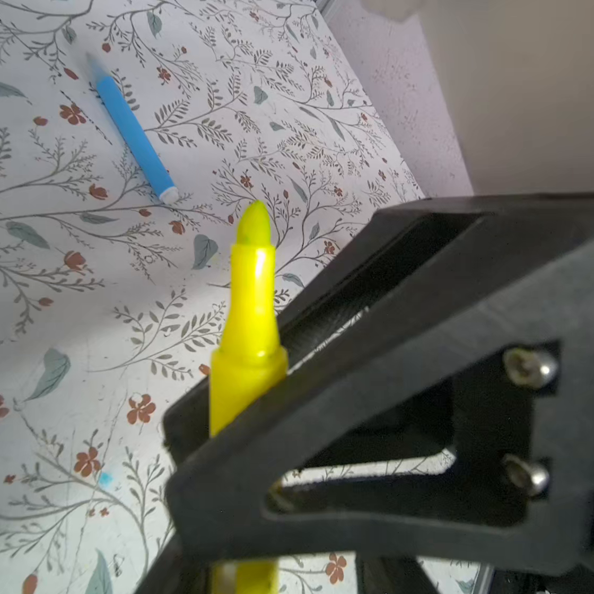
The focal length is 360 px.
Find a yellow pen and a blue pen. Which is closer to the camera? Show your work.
Yellow pen: at (247, 309), depth: about 6.7 cm
Blue pen: at (134, 130), depth: about 26.6 cm
Depths: 6.7 < 26.6
Closer to the camera: yellow pen
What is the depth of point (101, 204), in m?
0.243
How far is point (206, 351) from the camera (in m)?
0.250
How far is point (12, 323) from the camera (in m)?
0.189
